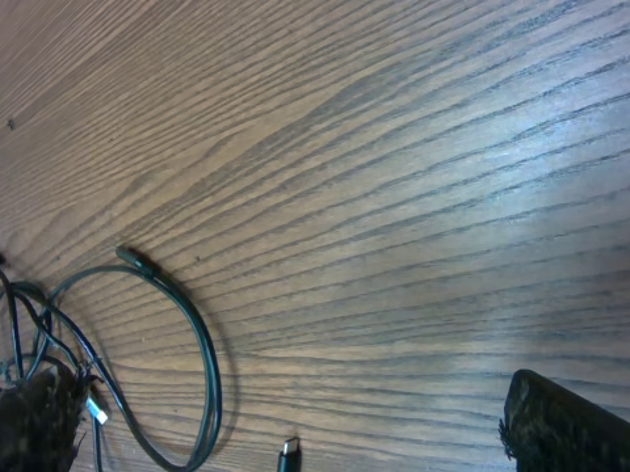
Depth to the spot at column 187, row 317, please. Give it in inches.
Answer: Approx. 10.0 inches.
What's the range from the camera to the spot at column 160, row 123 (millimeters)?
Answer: Approx. 259 millimeters.
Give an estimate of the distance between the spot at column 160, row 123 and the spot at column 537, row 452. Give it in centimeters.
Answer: Approx. 24.9 centimeters.
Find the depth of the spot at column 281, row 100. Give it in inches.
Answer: Approx. 8.4 inches.
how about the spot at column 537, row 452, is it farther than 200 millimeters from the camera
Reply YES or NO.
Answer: NO.
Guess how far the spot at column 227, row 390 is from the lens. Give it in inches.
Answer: Approx. 9.8 inches.
